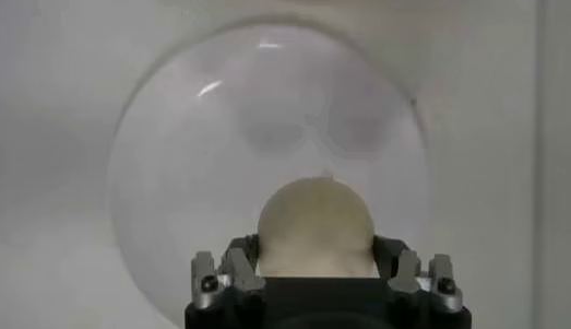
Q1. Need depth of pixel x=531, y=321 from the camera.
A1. 15.1 inches.

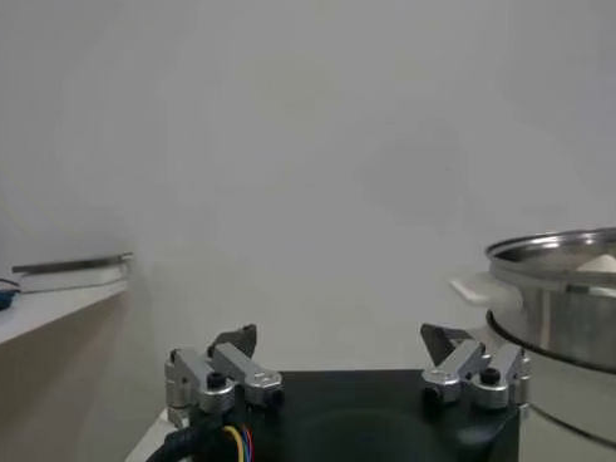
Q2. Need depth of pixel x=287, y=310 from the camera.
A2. 25.9 inches.

